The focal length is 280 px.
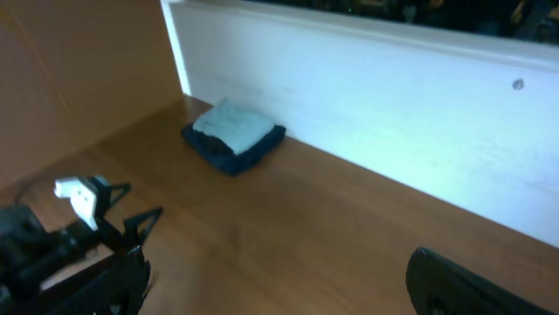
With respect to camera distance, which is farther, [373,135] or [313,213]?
[373,135]

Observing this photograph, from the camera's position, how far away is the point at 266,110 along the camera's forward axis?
0.988 meters

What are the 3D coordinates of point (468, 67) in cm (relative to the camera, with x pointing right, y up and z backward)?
(38.5, 17.8, -56.4)

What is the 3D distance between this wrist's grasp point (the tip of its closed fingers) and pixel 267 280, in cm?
53.6

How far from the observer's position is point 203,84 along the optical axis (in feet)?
3.729

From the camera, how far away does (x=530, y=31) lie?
55.8 cm

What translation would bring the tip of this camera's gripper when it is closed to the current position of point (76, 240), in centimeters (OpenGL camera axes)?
(-30.4, -9.2, -33.1)

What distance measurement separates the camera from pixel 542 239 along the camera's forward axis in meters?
0.643

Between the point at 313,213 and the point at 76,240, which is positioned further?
the point at 313,213

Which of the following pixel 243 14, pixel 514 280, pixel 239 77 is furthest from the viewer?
pixel 239 77

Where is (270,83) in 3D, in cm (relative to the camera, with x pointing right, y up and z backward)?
(-2.1, 23.4, -91.4)

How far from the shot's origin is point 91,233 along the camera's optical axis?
440 mm

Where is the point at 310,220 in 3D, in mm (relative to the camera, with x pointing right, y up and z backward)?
(82, -158, -697)

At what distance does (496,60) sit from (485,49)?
0.030 meters

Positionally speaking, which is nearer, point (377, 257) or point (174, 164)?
point (377, 257)

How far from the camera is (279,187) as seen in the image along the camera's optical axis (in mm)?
788

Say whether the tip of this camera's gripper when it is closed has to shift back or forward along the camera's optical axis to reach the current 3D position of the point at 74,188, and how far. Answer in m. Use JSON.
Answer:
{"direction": "forward", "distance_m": 0.342}

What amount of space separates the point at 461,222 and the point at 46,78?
1.194 meters

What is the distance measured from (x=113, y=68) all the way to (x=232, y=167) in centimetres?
55.7

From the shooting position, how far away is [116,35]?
92.7 centimetres

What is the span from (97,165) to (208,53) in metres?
0.527

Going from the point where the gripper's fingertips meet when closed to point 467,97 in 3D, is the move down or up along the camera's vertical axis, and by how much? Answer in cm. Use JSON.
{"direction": "up", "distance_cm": 15.9}

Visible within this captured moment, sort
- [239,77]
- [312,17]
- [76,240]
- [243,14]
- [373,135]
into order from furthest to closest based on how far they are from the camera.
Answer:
[239,77], [243,14], [373,135], [312,17], [76,240]

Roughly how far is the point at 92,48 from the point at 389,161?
967mm

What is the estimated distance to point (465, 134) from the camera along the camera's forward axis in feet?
2.073

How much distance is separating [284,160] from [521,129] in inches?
22.27

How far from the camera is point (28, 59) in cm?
77.2
